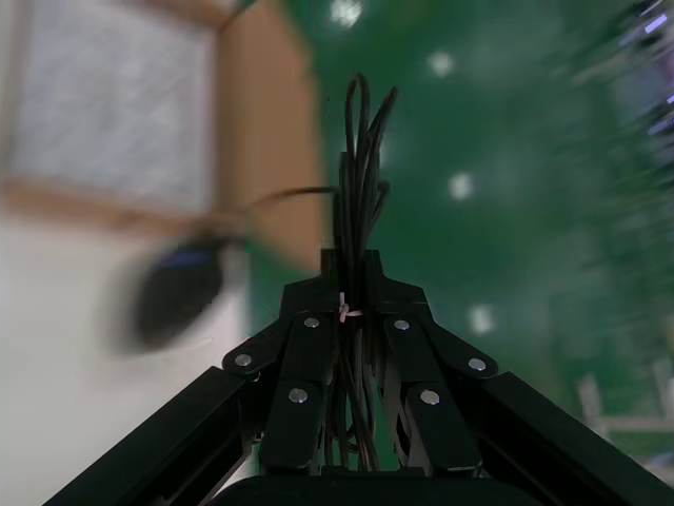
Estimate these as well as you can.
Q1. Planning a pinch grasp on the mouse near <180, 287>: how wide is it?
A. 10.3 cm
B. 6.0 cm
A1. B

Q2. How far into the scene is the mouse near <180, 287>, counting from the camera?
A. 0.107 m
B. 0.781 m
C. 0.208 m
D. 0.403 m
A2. D

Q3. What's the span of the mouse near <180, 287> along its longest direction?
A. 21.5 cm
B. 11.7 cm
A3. B

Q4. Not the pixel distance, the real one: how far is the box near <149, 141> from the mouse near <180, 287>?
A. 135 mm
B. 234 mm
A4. A

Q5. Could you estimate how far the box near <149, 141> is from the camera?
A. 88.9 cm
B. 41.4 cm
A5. B

